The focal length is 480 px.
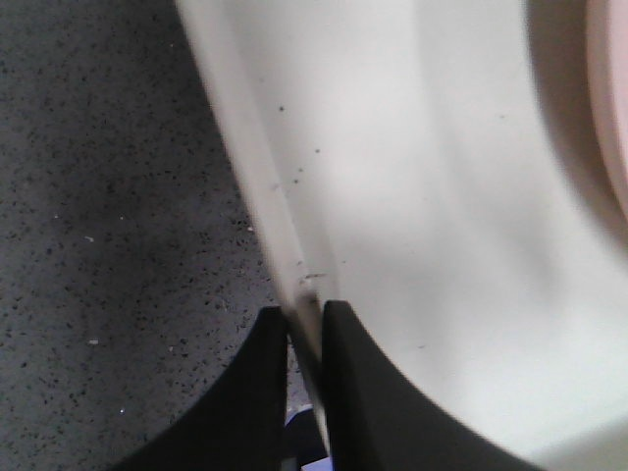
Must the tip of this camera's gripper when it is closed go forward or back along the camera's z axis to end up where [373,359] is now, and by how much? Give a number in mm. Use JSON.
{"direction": "back", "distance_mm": 32}

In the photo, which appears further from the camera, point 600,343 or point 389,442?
point 600,343

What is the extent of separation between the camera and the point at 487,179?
0.435 feet

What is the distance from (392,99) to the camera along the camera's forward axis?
0.127 metres

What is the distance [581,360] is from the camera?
14.3 centimetres

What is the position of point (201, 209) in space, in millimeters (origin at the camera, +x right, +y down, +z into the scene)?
(-51, -2, 242)

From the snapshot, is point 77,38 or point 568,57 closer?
point 568,57

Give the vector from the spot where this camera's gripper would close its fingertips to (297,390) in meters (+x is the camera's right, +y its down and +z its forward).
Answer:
(-0.004, 0.058, 0.121)

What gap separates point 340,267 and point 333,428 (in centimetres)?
4.3

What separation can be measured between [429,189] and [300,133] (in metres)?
0.038

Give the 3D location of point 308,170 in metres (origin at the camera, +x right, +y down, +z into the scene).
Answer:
(0.001, -0.011, 0.128)

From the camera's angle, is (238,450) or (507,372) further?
(507,372)

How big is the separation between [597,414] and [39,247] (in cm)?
23.7

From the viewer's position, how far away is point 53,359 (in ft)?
0.759

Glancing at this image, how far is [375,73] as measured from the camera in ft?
0.412

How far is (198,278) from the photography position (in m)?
0.239

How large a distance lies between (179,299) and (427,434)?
188mm

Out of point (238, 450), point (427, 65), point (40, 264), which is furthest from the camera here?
point (40, 264)

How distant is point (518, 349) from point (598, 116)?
0.225 ft

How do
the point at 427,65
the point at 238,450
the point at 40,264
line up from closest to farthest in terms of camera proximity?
the point at 238,450 < the point at 427,65 < the point at 40,264

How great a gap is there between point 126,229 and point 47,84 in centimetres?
8.3

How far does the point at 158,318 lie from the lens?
9.29 inches

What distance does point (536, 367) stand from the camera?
14.2 cm

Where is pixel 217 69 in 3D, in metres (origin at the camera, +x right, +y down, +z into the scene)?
(-0.022, -0.037, 0.124)

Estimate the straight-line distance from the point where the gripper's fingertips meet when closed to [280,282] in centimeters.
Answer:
1.9

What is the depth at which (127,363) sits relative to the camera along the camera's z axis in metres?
0.234

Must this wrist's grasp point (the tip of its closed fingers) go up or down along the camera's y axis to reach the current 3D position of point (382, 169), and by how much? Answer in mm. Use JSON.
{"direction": "up", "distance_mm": 42}
